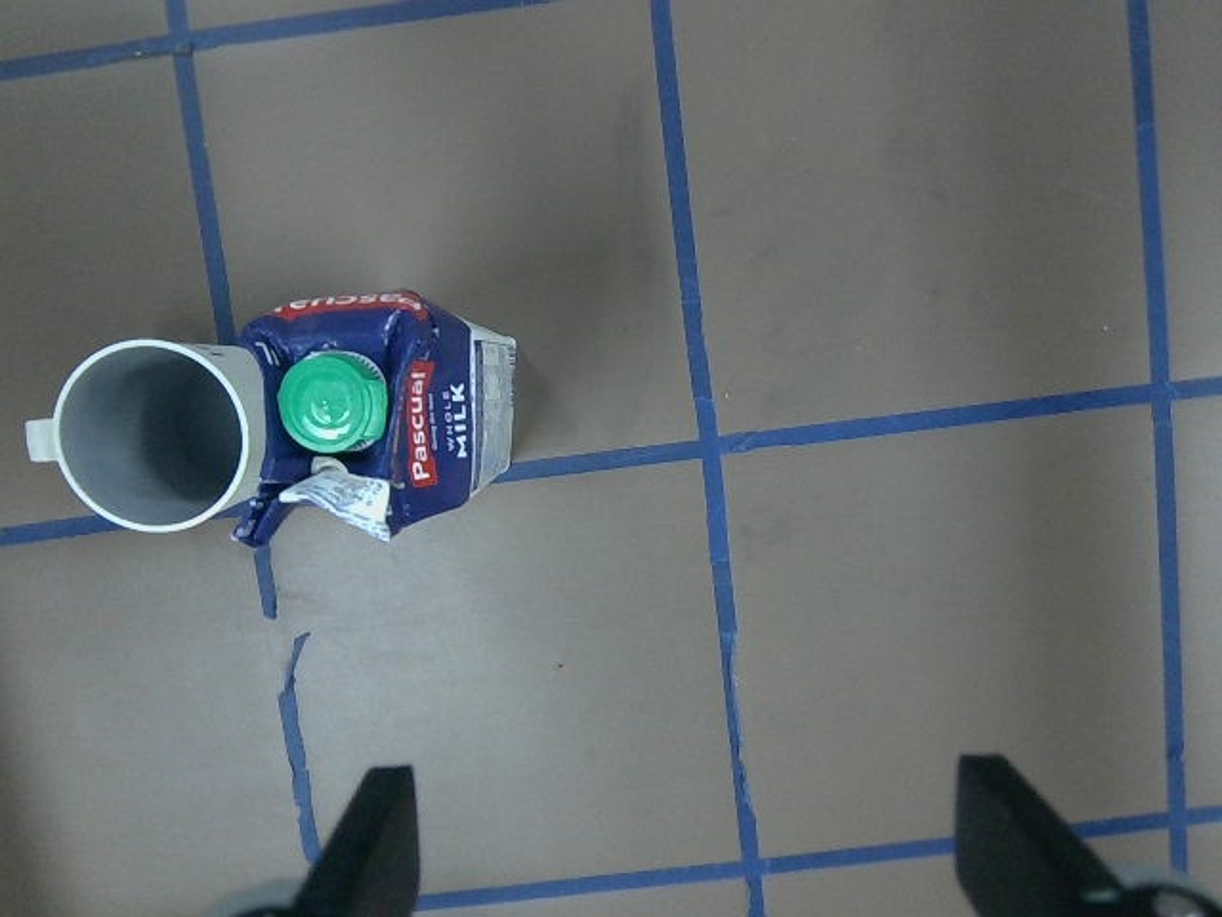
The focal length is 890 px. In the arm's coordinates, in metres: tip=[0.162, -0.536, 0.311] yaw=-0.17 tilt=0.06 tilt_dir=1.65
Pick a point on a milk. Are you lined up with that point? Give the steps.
Milk: at (382, 409)
Where the gripper would land: (647, 532)
Error right in the image ≈ -0.101 m
Error up in the image ≈ 0.069 m
Image right, in the arm's axes = (cos(yaw), sin(yaw)) = (cos(-0.17), sin(-0.17)) = (0.986, -0.169)
Image up, in the arm's axes = (-sin(yaw), cos(yaw)) = (0.169, 0.986)
Move = error right * image right + error up * image up = -0.101 * (0.986, -0.169) + 0.069 * (0.169, 0.986) = (-0.088, 0.085) m
Goal = tip + move = (0.162, -0.536) + (-0.088, 0.085) = (0.074, -0.451) m
Distance to move = sqrt((-0.088)^2 + 0.085^2) = 0.122 m
Lined up (within 0.02 m)? 0.122 >= 0.02, so no
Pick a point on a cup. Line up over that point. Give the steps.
Cup: at (151, 438)
Where the gripper would land: (647, 532)
Error right in the image ≈ -0.249 m
Error up in the image ≈ 0.058 m
Image right, in the arm's axes = (cos(yaw), sin(yaw)) = (cos(-0.17), sin(-0.17)) = (0.986, -0.169)
Image up, in the arm's axes = (-sin(yaw), cos(yaw)) = (0.169, 0.986)
Move = error right * image right + error up * image up = -0.249 * (0.986, -0.169) + 0.058 * (0.169, 0.986) = (-0.236, 0.099) m
Goal = tip + move = (0.162, -0.536) + (-0.236, 0.099) = (-0.074, -0.437) m
Distance to move = sqrt((-0.236)^2 + 0.099^2) = 0.256 m
Lined up already (within 0.02 m)? 0.256 >= 0.02, so no
